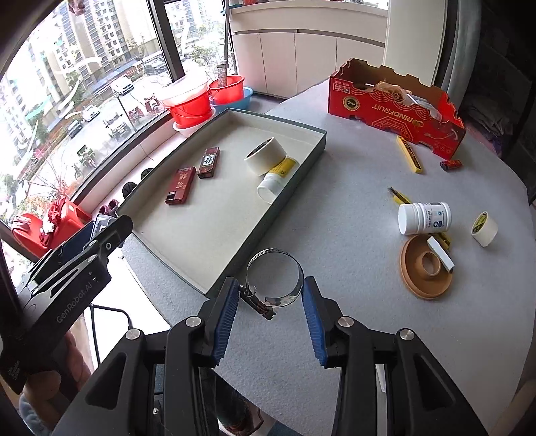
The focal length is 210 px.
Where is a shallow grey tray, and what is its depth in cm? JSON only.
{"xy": [207, 236], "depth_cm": 25.3}
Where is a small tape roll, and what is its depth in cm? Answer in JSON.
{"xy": [265, 156], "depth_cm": 25.0}
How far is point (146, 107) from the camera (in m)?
1.154
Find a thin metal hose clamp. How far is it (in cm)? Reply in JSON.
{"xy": [248, 291], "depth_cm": 11.5}
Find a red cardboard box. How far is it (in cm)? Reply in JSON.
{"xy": [375, 106], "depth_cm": 31.1}
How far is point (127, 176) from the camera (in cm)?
121.4
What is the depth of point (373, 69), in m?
0.391
